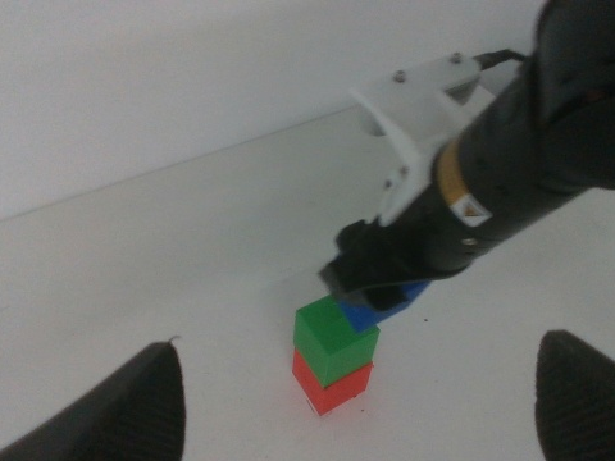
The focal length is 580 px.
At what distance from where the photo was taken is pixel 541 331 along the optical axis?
1.856ft

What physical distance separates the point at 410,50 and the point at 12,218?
1.779 feet

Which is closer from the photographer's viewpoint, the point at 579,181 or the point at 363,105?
the point at 579,181

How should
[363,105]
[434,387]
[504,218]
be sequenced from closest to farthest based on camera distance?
[504,218], [363,105], [434,387]

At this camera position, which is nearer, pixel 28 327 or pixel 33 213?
pixel 28 327

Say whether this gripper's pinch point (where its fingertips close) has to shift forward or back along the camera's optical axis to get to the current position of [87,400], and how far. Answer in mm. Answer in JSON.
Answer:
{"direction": "back", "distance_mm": 25}

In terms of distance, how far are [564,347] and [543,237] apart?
0.590m

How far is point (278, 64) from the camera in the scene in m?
0.706

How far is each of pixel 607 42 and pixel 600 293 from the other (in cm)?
48.8

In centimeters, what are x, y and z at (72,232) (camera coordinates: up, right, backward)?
(-0.2, -25.2, -64.6)

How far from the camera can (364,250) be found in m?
0.322

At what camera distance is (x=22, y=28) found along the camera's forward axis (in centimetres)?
53.4

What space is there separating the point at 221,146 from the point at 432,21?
337 mm

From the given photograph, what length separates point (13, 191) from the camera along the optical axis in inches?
25.10

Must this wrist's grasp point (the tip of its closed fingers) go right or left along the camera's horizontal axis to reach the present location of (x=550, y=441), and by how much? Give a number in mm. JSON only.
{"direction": "right", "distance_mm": 35}

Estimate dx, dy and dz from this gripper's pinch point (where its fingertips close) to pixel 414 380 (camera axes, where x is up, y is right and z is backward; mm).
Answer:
(-110, 87, -412)

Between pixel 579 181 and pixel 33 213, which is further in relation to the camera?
pixel 33 213

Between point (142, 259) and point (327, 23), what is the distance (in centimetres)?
35.1

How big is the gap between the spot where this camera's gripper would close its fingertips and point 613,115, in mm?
119

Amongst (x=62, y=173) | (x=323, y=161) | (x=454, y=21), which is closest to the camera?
(x=62, y=173)

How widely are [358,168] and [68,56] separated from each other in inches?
13.30

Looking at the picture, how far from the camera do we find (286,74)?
722 millimetres

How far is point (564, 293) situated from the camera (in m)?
0.595

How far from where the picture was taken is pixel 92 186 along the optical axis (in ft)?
2.251

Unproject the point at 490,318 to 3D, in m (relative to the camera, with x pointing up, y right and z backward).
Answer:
(-0.089, 0.184, -0.575)

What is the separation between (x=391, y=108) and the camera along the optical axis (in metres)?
0.299

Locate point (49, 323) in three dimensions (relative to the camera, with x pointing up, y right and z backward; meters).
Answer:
(-0.088, -0.244, -0.570)
